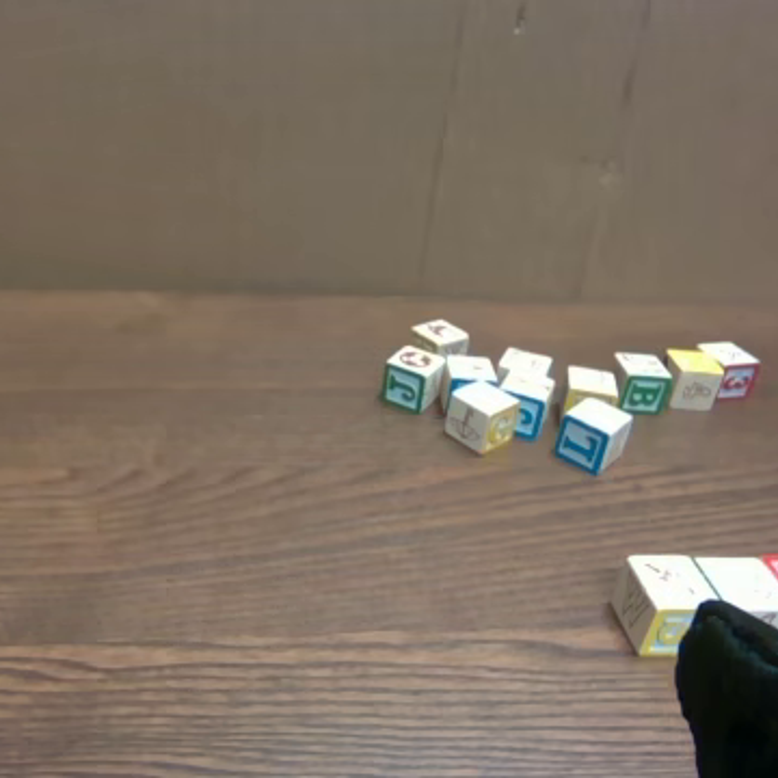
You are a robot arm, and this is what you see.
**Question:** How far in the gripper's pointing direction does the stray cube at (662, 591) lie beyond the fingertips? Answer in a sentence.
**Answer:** Along the gripper's pointing direction, the stray cube at (662, 591) lies ahead of the fingertips by 15.5 cm.

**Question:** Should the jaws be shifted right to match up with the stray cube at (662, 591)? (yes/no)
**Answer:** Yes.

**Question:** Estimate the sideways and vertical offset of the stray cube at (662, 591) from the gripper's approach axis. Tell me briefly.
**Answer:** You'd move 14.9 cm right and 13.1 cm down.

